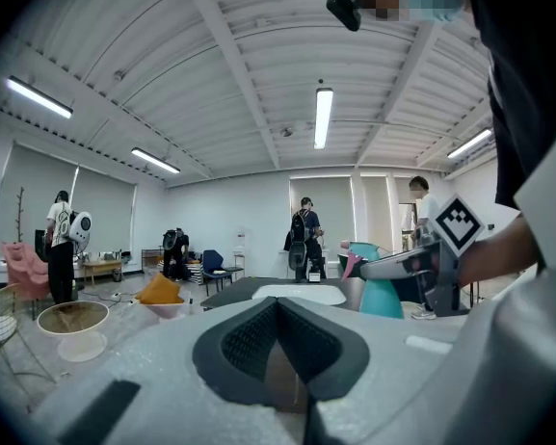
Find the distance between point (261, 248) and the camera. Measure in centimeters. I'd say 350.7 cm.
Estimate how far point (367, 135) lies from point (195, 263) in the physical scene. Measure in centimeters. Roughly 478.3 cm in a straight line.
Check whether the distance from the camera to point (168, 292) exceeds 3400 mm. No
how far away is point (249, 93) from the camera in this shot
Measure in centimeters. It's 144.4 cm away.
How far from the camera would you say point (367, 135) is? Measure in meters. I'd estimate 2.383 m.
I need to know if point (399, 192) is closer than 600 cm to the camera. Yes
